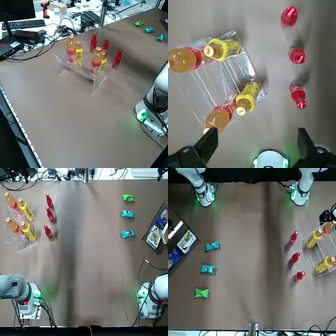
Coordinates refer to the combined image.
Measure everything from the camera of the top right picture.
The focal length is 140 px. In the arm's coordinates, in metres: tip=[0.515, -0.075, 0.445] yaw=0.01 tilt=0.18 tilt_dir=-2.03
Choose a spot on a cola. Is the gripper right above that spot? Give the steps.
Cola: at (296, 55)
Where the gripper would land: (274, 68)
Gap right in the image ≈ 0.072 m
Gap up in the image ≈ 0.065 m
Image right, in the arm's axes = (cos(yaw), sin(yaw)) = (cos(0.01), sin(0.01)) = (1.000, 0.010)
Image up, in the arm's axes = (-sin(yaw), cos(yaw)) = (-0.010, 1.000)
Move = gap right × image right + gap up × image up = 0.072 × (1.000, 0.010) + 0.065 × (-0.010, 1.000) = (0.071, 0.066) m
Goal = tip + move = (0.515, -0.075) + (0.071, 0.066) = (0.586, -0.009) m
Length of the move = √(0.071² + 0.066²) = 0.097 m
Lined up (within 0.02 m)? 0.097 ≥ 0.02, so no
